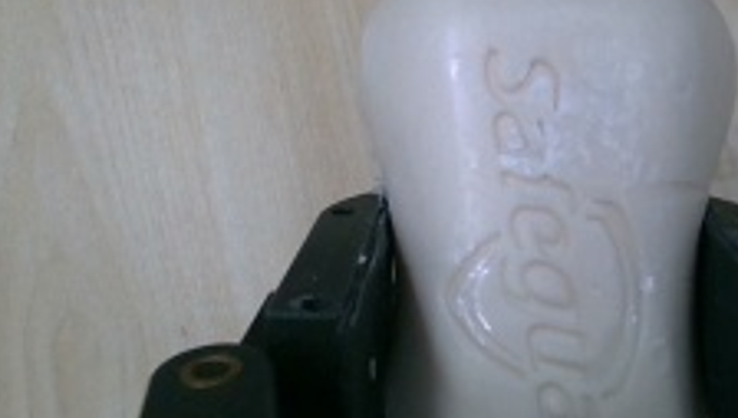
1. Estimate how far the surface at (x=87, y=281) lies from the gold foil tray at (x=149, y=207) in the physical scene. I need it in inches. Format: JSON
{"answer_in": null}
